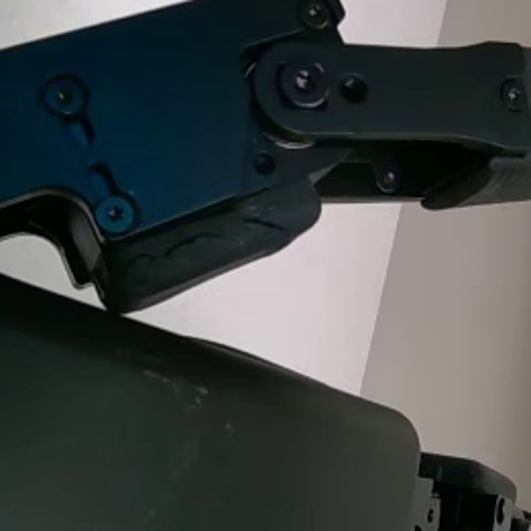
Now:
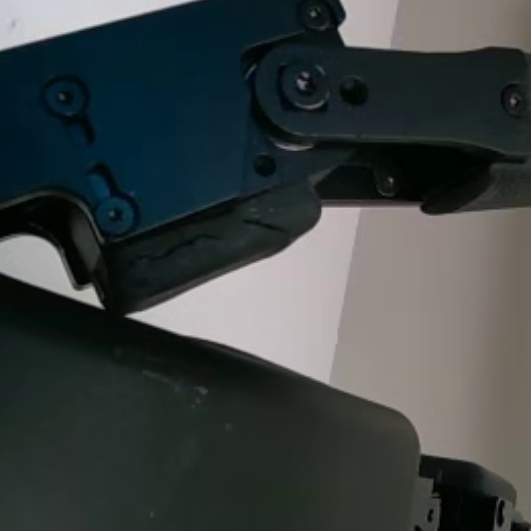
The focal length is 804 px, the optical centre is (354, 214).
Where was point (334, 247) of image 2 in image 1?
[365, 242]
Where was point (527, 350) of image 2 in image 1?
out of view
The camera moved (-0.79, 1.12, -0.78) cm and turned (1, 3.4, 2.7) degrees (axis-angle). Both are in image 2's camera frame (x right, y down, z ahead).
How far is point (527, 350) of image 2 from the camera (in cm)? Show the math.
In image 1: out of view, so can't triangulate
Estimated depth ~ 78.4 cm
